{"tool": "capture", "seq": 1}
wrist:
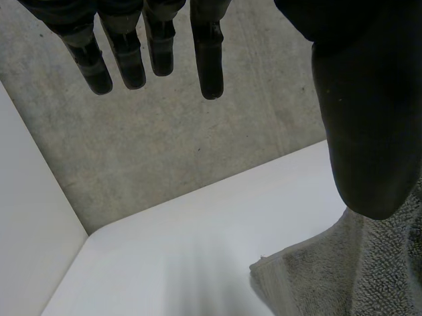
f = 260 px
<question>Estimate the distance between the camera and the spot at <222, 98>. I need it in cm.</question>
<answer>Maybe 66 cm.</answer>
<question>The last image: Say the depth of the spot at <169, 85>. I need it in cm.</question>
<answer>64 cm.</answer>
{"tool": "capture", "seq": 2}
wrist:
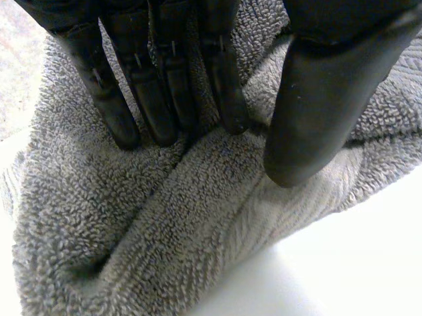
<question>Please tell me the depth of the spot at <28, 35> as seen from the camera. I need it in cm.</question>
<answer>Roughly 51 cm from the viewpoint.</answer>
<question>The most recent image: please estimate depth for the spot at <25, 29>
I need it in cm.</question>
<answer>51 cm, roughly.</answer>
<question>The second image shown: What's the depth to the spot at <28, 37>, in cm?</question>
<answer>That's 52 cm.</answer>
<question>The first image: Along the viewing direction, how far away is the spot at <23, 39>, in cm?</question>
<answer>Approximately 57 cm.</answer>
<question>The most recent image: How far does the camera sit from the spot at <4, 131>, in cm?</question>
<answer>That's 53 cm.</answer>
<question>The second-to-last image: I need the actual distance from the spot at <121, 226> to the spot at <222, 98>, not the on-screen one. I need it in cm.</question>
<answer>That's roughly 41 cm.</answer>
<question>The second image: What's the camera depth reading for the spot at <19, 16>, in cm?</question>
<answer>Around 50 cm.</answer>
